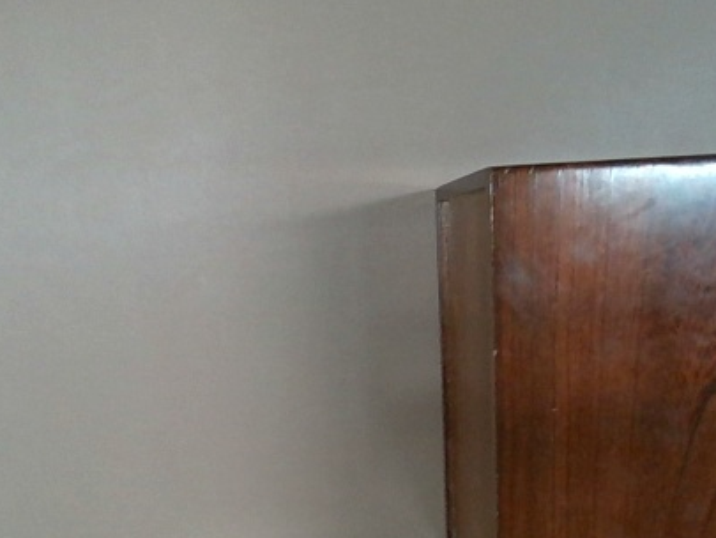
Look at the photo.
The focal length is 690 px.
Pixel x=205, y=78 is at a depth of 62.2 centimetres.
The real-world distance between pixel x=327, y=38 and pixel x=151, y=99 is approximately 16.7 centimetres.
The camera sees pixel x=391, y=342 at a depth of 64.0 centimetres.
